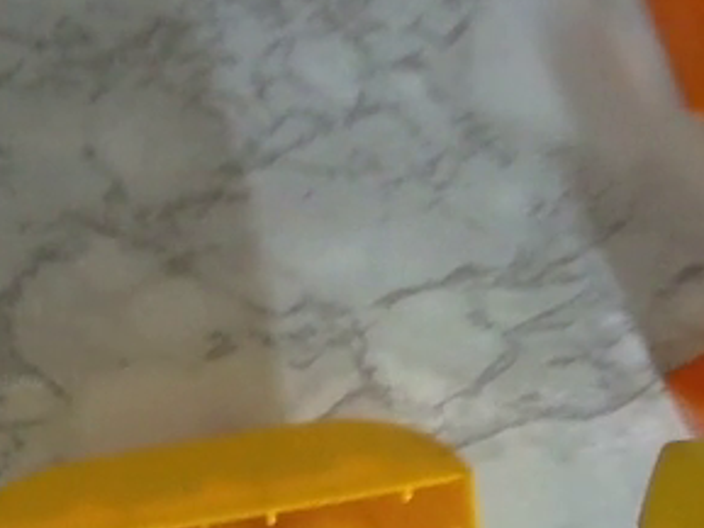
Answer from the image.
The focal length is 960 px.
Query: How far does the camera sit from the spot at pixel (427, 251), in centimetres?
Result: 13.2 cm
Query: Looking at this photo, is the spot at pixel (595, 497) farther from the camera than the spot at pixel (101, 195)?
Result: yes
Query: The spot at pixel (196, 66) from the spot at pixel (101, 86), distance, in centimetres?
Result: 1.2 cm
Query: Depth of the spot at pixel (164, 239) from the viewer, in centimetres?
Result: 12.4 cm
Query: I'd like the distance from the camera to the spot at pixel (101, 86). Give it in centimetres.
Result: 11.7 cm
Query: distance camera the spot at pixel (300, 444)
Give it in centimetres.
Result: 12.7 cm
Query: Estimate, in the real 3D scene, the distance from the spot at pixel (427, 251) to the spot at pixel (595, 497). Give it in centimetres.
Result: 4.6 cm
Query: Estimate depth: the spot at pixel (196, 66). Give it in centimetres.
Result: 11.8 cm
